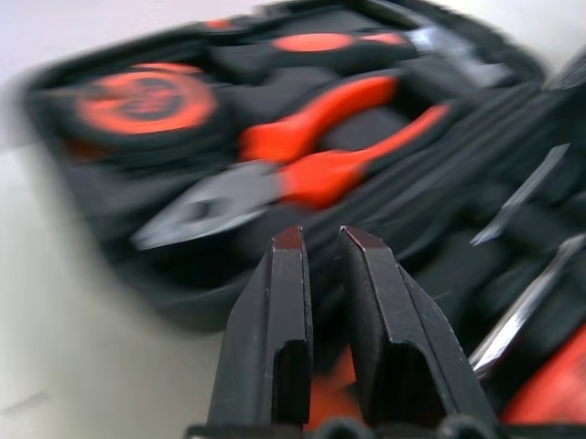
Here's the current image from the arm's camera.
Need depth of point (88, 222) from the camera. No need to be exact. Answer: 4 inches.
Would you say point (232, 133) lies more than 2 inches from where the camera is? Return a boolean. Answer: True
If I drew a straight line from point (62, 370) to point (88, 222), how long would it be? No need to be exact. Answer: 2 inches.
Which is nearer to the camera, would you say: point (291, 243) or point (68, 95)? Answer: Point (291, 243).
